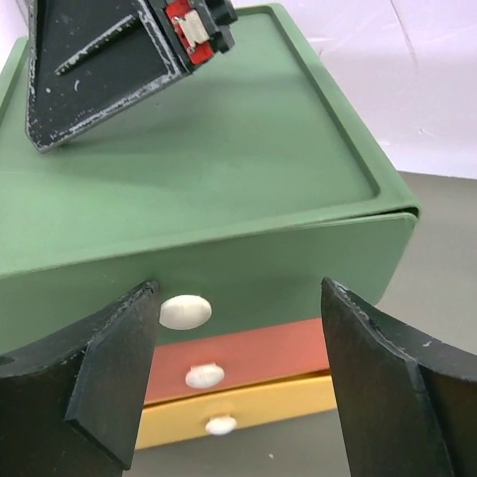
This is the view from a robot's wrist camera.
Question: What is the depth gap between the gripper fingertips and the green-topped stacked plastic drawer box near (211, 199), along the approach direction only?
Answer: About 2.9 centimeters.

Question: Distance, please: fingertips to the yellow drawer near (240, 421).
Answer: About 17.5 centimeters.

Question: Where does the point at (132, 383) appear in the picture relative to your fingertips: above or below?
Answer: Below.

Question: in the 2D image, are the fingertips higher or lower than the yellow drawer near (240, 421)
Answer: Higher.

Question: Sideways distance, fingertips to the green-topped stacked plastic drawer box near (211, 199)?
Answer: Left 1.1 centimeters.

